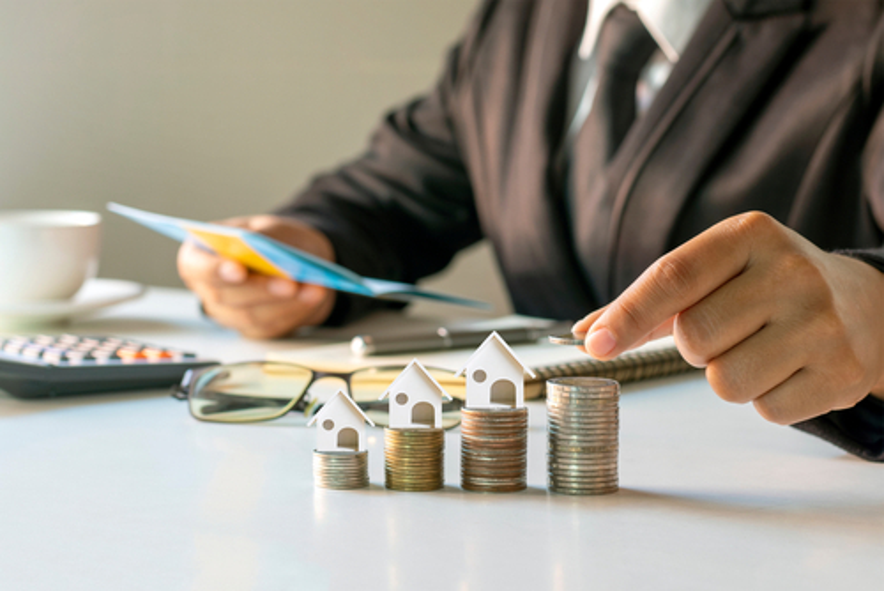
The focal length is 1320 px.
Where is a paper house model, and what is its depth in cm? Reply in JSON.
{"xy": [495, 376], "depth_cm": 46.0}
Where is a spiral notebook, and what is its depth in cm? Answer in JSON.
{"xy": [529, 356], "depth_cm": 62.5}
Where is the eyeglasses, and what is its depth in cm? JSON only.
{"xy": [292, 390], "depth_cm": 56.2}
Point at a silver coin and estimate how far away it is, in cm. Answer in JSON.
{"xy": [584, 491], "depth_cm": 45.4}
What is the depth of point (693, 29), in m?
0.755
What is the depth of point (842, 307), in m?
0.471
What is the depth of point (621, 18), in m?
0.793
